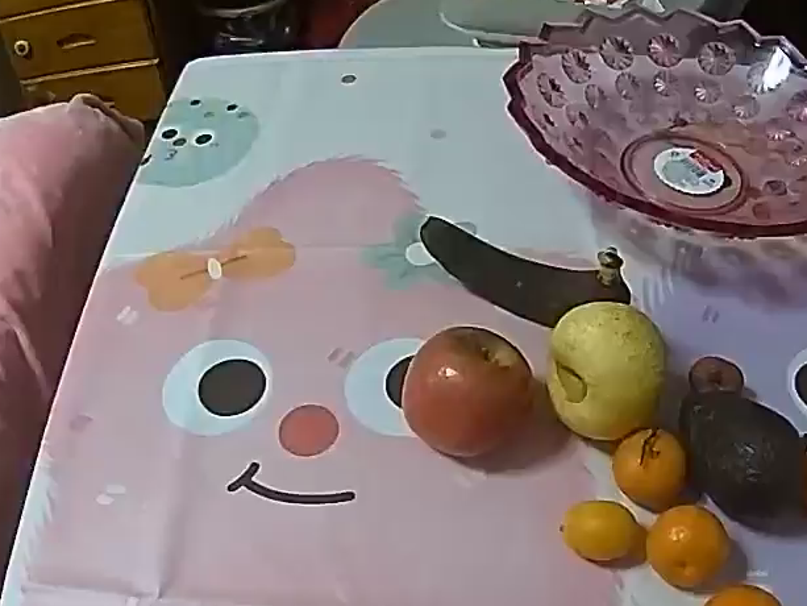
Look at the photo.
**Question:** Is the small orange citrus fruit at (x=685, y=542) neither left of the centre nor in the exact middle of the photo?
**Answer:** Yes.

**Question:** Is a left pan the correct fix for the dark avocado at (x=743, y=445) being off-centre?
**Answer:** No.

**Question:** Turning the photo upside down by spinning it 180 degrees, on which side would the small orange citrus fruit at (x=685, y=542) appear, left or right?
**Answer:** Left.

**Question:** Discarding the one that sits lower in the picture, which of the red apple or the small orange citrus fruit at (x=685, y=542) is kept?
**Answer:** The red apple.

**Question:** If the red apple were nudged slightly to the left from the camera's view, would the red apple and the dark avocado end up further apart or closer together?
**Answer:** Further apart.

